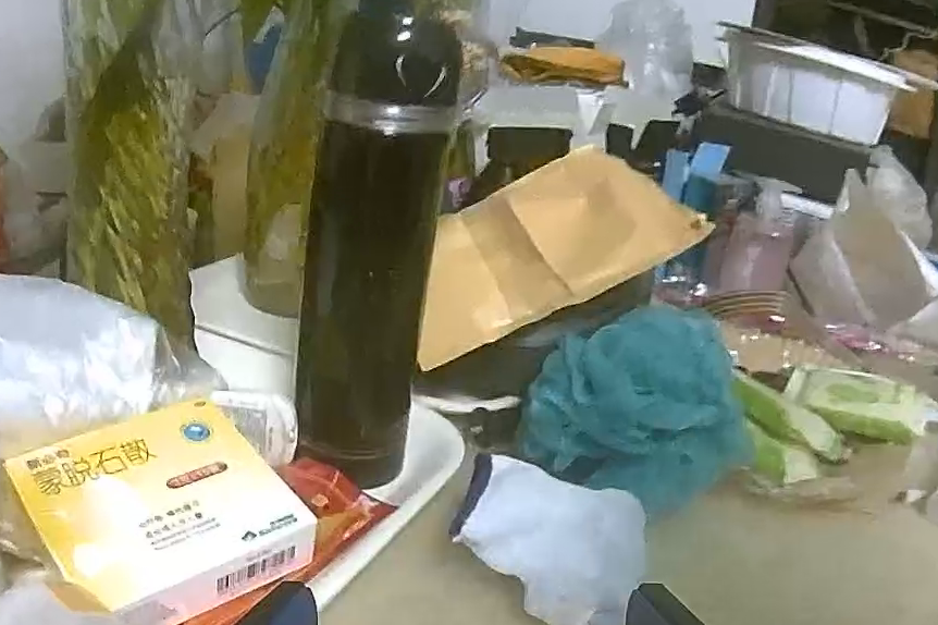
Q1. Of the yellow box and the brown envelope located at <579, 227>, which lies nearer to the camera?
[a] the brown envelope
[b] the yellow box
A1. [b] the yellow box

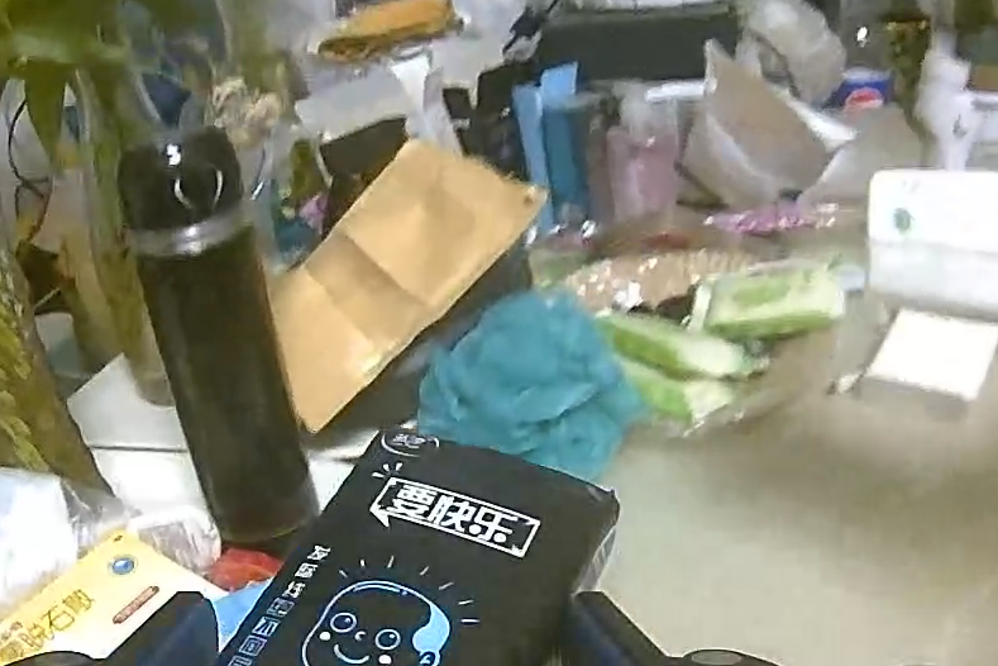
Q2. Of the tall black flask and the brown envelope located at <437, 218>, which lies nearer to the camera?
[a] the brown envelope
[b] the tall black flask
A2. [b] the tall black flask

